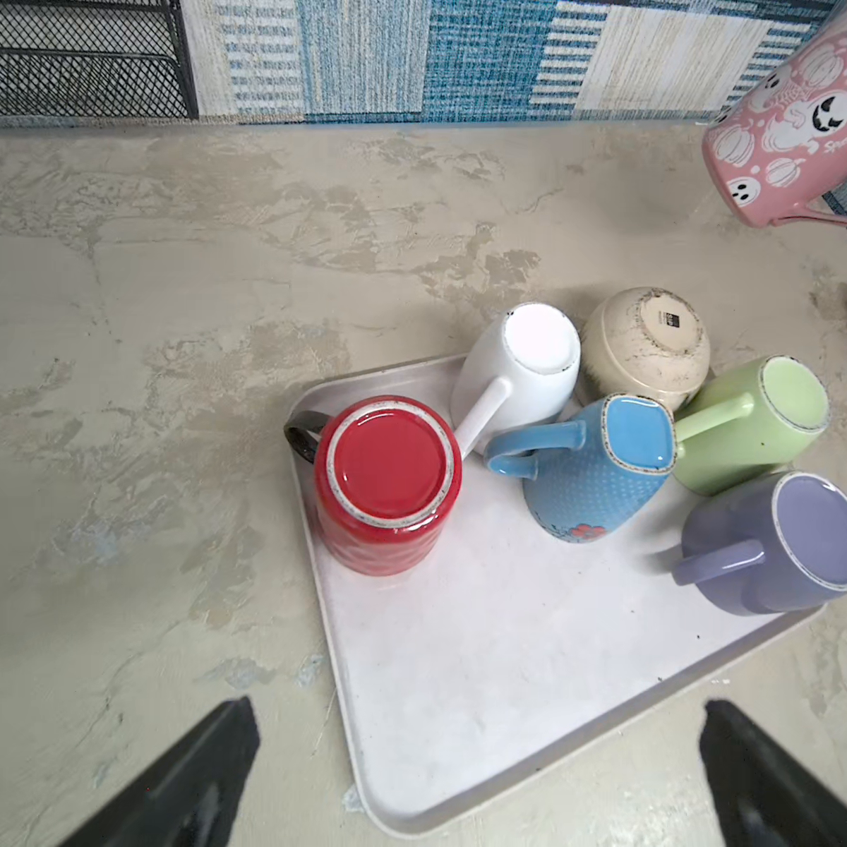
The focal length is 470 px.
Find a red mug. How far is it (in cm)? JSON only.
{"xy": [385, 460], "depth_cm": 25.1}
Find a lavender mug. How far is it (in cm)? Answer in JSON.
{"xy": [776, 539], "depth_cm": 28.8}
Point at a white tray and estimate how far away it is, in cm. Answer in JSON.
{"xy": [498, 654], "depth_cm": 30.8}
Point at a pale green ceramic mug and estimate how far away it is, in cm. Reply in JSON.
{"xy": [757, 413], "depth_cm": 32.1}
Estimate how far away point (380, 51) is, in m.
0.46
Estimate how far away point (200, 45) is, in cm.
40.3
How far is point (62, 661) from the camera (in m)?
0.26
